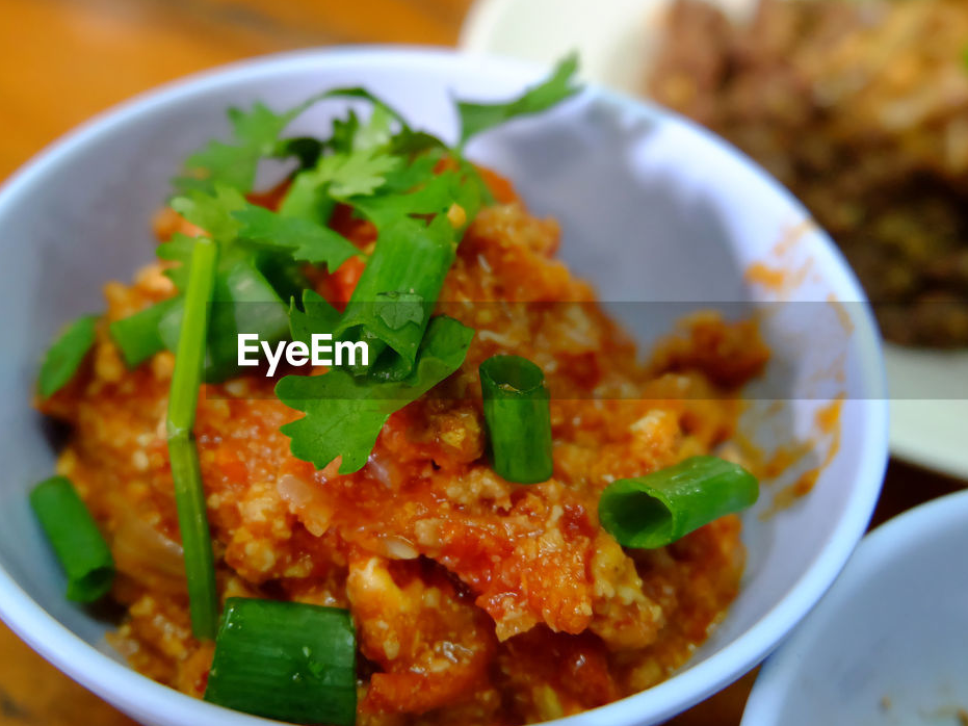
gripper opening for the stir-fried food @ <395, 448>: 3in
true length of the cilantro leaf @ <364, 400>: 1in
